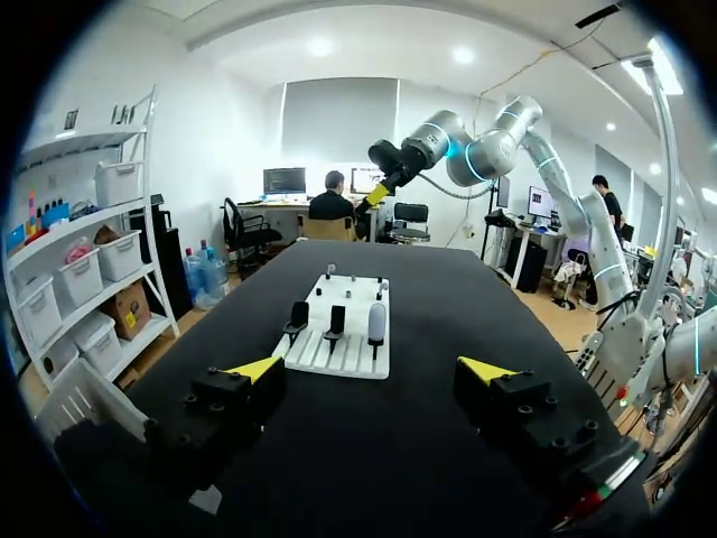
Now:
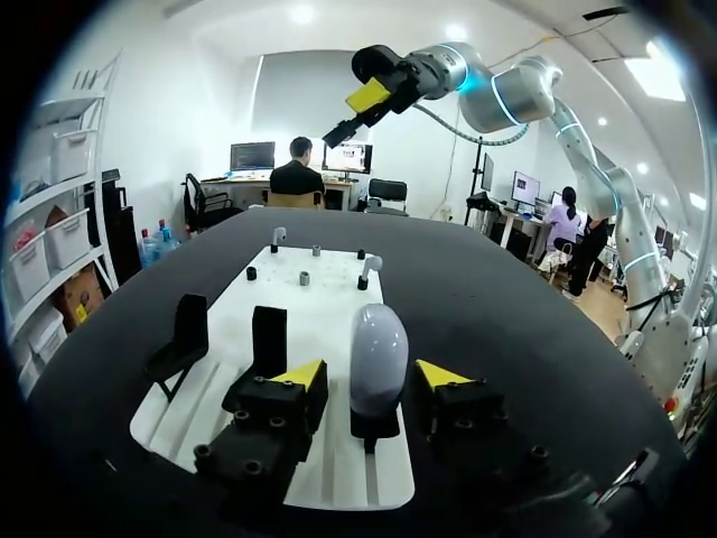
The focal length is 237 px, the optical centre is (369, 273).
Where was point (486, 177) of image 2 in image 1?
[502, 195]
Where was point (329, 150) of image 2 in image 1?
[356, 174]
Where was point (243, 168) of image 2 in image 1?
[276, 192]
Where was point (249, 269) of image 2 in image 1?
[317, 289]
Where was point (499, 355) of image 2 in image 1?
[447, 333]
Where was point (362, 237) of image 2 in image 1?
[382, 266]
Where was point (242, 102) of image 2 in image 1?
[270, 126]
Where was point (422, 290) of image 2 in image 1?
[414, 300]
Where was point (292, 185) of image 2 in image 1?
[327, 213]
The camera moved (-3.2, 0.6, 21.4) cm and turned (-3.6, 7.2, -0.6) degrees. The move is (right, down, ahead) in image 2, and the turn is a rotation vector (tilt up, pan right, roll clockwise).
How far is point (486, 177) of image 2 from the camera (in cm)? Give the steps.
Same point in image 1: (502, 195)
Lens distortion: too large to triangulate
Estimated depth ≈ 199.9 cm
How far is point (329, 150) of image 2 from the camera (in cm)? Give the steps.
Same point in image 1: (356, 174)
Lens distortion: too large to triangulate
Estimated depth ≈ 236.5 cm
